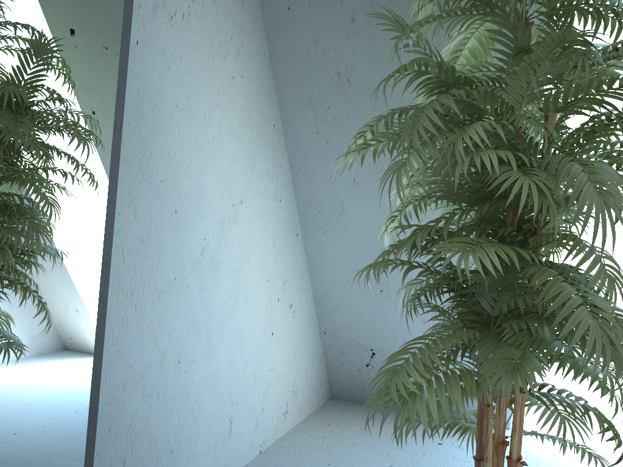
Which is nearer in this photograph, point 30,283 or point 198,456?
point 30,283

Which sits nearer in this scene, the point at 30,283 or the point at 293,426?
the point at 30,283

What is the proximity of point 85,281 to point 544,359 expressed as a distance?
1.16 meters

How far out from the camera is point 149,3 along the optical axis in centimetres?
158

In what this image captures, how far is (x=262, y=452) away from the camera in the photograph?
2566 millimetres

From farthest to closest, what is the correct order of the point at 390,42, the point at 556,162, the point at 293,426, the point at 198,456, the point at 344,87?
the point at 293,426 > the point at 344,87 > the point at 390,42 > the point at 198,456 > the point at 556,162

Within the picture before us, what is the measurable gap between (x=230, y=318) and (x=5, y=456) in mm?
1030

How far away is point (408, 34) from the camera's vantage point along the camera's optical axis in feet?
4.45

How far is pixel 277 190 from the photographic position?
2.53 metres

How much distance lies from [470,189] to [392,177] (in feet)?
0.95

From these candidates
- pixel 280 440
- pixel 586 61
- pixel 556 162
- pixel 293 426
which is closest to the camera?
pixel 556 162

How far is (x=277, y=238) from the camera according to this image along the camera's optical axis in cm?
257

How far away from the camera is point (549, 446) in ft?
9.71

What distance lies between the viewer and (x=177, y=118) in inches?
68.8

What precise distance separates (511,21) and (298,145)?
1.27 m

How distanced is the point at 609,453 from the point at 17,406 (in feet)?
9.69

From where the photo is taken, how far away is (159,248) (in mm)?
1703

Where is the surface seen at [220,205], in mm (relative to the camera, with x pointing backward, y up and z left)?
(-2044, 107, 345)

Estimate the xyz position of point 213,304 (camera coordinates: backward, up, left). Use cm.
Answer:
(-205, -27, 37)

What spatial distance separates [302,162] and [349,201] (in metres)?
0.30

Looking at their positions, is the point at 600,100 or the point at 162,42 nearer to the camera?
the point at 600,100

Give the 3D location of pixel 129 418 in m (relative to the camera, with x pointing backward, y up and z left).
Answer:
(-1.62, -0.55, 0.55)

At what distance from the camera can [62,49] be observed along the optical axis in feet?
4.30
